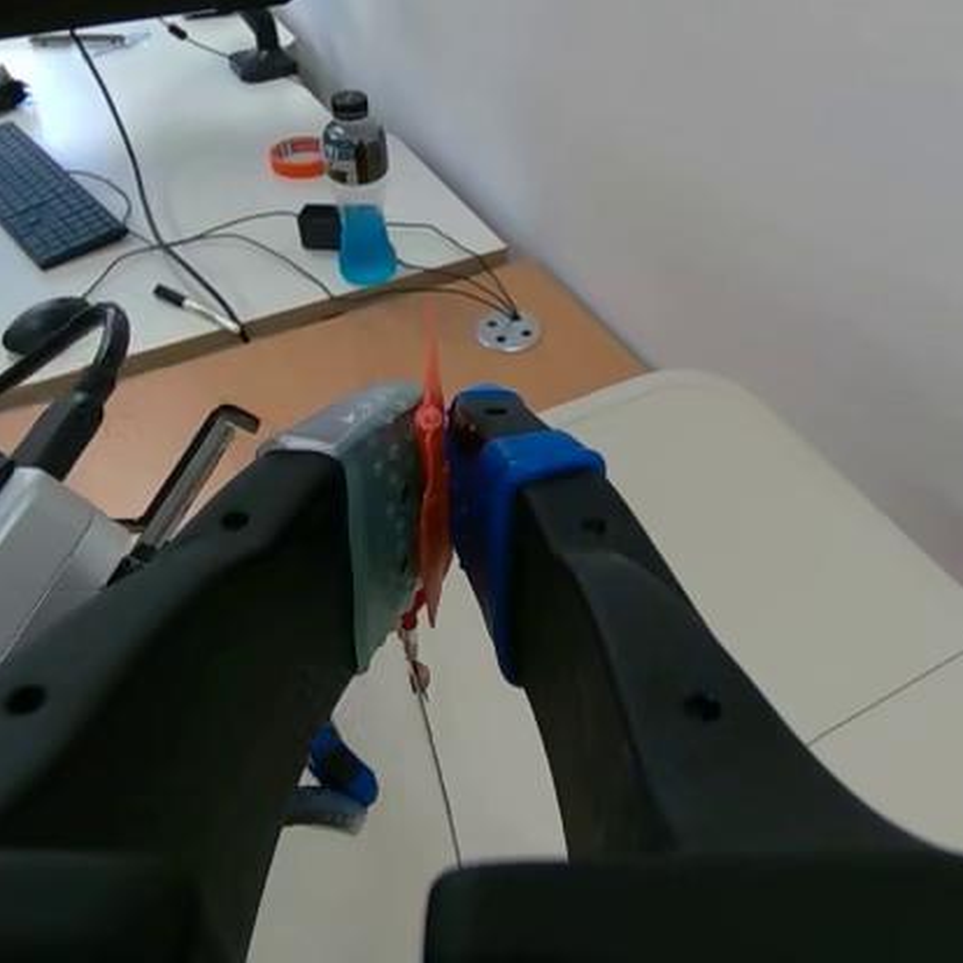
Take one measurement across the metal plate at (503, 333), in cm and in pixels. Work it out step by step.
True span ~ 7.1 cm
Opposite edges: (478, 332), (540, 332)
Span in pixels = 540 - 478 = 62 px
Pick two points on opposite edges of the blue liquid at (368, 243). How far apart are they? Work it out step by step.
True span ~ 9.4 cm
Opposite edges: (368, 205), (368, 284)
Span in pixels = 284 - 205 = 79 px
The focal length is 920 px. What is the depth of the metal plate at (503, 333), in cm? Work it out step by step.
Depth = focal length * true span / span in pixels = 920 * 7.1 / 62 = 105.4 cm
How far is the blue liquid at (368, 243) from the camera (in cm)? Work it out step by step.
Depth = focal length * true span / span in pixels = 920 * 9.4 / 79 = 109.5 cm
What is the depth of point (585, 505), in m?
0.096
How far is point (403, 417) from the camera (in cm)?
11.8
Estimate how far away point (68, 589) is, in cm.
18.5
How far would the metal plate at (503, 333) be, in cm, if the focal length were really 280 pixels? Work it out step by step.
Depth = focal length * true span / span in pixels = 280 * 7.1 / 62 = 32.1 cm
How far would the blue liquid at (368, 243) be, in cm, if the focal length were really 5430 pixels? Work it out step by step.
Depth = focal length * true span / span in pixels = 5430 * 9.4 / 79 = 646.1 cm
